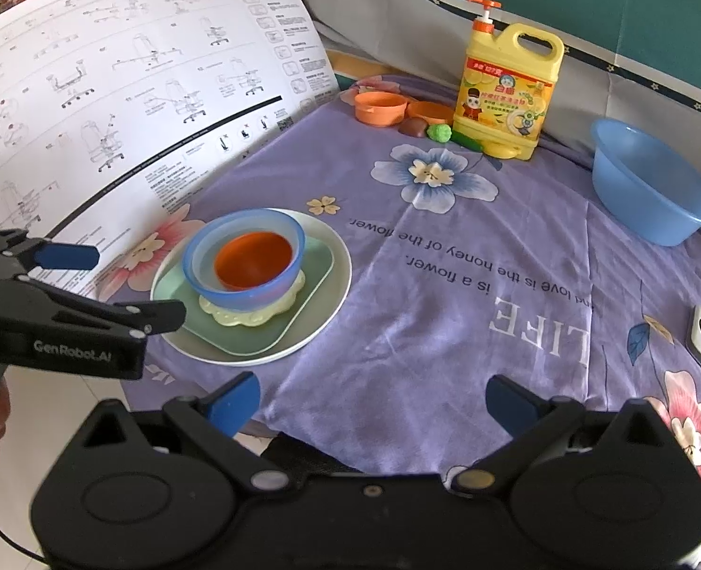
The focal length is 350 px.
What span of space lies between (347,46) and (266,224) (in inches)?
23.36

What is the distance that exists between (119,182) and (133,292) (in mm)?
173

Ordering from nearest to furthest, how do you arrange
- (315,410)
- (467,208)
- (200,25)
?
(315,410) → (467,208) → (200,25)

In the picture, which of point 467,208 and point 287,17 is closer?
point 467,208

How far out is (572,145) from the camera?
0.53 metres

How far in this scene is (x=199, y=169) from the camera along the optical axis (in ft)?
1.54

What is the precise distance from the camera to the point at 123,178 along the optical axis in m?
0.39

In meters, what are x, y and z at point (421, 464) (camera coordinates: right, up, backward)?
(0.047, -0.122, -0.212)

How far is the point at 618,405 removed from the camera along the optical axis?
0.762 ft

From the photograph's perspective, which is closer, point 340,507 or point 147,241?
point 340,507

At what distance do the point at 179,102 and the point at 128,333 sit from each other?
0.47 meters

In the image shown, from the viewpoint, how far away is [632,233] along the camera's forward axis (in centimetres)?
39.9

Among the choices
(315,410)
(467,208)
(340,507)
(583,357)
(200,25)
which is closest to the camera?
(340,507)

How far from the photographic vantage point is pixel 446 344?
0.28 meters

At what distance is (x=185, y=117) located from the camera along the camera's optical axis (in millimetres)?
451

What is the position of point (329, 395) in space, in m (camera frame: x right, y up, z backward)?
(-0.016, -0.081, -0.247)

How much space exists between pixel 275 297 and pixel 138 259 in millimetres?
220

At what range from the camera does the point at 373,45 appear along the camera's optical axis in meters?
0.61

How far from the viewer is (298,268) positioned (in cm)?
27.1

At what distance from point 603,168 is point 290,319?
1.638 feet

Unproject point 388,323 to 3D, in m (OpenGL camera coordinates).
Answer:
(0.032, -0.033, -0.294)

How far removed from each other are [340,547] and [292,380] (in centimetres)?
22.1

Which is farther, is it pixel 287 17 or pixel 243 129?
pixel 287 17
